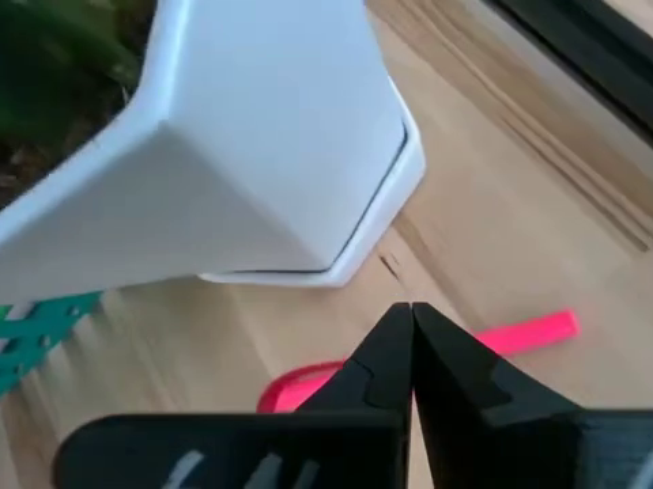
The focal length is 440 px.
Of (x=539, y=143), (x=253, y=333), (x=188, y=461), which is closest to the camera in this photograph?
(x=188, y=461)

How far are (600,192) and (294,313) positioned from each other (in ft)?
0.460

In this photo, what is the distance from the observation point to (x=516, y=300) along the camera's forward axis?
0.165 meters

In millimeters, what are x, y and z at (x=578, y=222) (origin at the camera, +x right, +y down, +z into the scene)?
(96, -9, 159)

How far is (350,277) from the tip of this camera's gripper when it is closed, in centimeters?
8.8

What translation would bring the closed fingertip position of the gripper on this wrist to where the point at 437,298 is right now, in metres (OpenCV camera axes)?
(0.024, 0.004, 0.072)

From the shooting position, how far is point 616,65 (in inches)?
5.87

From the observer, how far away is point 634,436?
32 mm

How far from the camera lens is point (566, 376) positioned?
0.499 feet

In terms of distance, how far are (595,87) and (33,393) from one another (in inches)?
13.59

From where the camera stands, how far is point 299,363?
20.5 cm

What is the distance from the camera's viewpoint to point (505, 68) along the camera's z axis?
0.600ft

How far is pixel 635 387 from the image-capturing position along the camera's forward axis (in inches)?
5.56

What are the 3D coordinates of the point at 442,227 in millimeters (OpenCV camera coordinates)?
(50, -7, 184)

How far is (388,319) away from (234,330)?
0.147m

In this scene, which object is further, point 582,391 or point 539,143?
point 539,143

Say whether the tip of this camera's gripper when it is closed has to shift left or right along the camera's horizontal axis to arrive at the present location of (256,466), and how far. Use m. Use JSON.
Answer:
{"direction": "left", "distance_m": 0.028}

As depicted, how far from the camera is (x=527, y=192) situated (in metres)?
0.170

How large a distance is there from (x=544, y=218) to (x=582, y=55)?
0.209 ft

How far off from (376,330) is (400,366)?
0.054ft

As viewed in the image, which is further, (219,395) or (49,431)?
(49,431)

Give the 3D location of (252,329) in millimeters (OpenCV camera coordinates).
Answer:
(-35, 42, 221)

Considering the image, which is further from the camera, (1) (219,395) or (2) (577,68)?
(1) (219,395)

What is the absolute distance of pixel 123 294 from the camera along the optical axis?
0.876ft

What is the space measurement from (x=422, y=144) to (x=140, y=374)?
192 mm

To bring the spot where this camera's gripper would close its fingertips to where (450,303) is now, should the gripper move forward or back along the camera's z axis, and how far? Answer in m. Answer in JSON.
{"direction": "forward", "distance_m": 0.069}

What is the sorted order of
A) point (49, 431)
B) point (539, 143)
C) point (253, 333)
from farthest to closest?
point (49, 431) → point (253, 333) → point (539, 143)
